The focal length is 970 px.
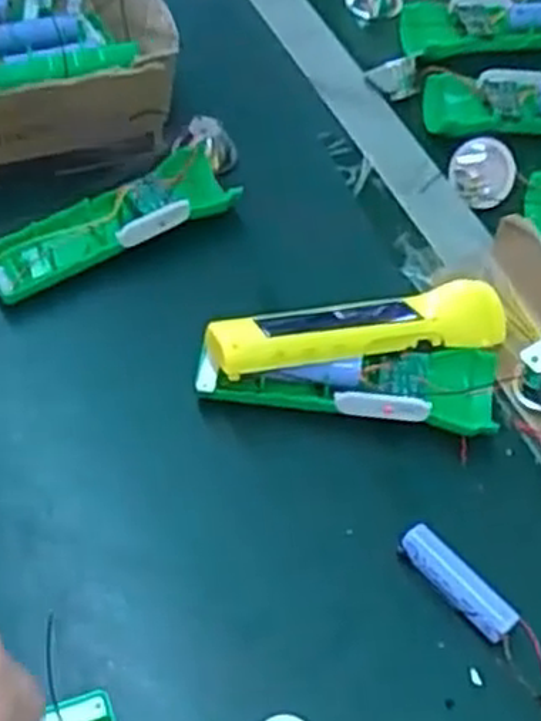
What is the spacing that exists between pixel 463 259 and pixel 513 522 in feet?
0.659

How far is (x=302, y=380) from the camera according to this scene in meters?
0.534

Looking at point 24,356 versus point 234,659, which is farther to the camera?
point 24,356

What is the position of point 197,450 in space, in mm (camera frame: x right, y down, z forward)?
(-41, 50, 530)

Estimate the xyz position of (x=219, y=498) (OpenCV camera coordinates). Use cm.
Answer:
(-2.8, 7.4, 51.5)

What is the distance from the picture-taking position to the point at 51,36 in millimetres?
699

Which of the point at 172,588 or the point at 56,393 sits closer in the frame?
the point at 172,588

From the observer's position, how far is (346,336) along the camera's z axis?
53.2cm

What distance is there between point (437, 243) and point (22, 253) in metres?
0.269

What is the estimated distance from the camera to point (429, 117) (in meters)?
0.724

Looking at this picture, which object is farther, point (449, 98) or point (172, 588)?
point (449, 98)

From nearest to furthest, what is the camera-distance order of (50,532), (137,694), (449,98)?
1. (137,694)
2. (50,532)
3. (449,98)

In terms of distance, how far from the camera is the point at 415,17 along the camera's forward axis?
77.7 cm

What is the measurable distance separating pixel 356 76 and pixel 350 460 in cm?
35.9

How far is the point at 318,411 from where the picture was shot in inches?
21.28

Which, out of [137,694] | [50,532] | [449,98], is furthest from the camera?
[449,98]

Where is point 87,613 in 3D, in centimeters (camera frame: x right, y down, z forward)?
(-9.2, 12.7, 47.1)

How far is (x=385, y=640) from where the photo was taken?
47.6 centimetres

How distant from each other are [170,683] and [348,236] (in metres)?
0.324

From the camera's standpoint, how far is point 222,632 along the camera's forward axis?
0.473 meters

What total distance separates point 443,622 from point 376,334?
157 millimetres

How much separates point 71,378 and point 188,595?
0.147 metres

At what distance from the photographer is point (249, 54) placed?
77.9cm
